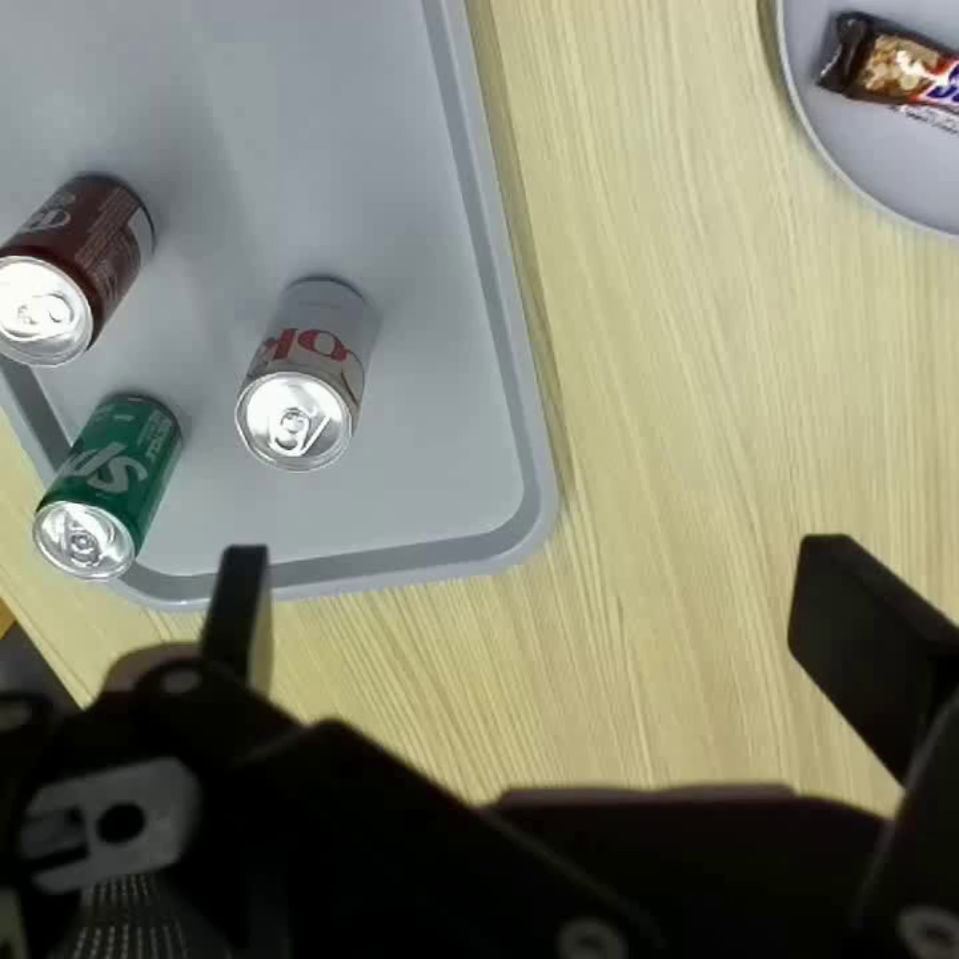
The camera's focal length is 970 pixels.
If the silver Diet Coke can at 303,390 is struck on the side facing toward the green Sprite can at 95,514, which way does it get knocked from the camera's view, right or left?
Right

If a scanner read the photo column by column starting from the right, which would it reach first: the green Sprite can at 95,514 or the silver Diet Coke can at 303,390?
The silver Diet Coke can

